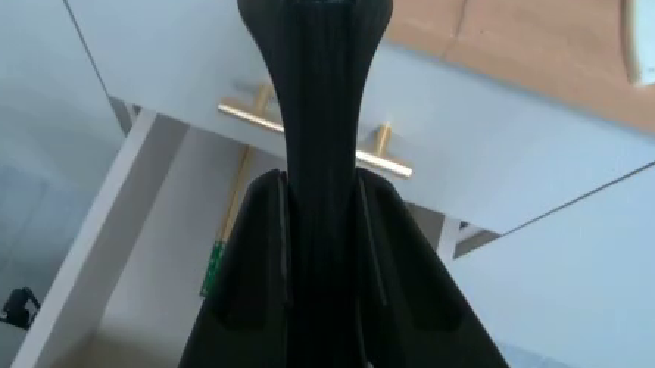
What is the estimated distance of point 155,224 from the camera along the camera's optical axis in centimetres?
55.7

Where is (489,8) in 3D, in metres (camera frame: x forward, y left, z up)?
(0.260, -0.083, 0.091)

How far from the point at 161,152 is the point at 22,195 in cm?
53.0

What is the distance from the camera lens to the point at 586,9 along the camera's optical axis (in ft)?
0.893

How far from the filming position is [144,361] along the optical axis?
1.690ft

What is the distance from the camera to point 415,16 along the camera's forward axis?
0.246 meters

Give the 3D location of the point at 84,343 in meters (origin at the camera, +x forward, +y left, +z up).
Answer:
(0.485, 0.260, -0.171)

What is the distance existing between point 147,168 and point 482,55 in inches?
14.12

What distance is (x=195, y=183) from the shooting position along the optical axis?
0.581 meters

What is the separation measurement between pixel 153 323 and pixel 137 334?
0.022 m

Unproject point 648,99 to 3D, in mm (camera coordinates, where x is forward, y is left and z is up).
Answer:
(255, -160, 42)

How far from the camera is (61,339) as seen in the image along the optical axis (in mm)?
407

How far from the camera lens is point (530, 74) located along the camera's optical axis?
248mm

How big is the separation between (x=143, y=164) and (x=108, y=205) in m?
0.067

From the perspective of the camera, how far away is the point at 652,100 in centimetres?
25.6

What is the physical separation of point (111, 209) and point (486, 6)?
1.117 feet

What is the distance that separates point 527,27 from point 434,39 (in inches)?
2.09

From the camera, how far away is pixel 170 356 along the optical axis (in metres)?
0.521
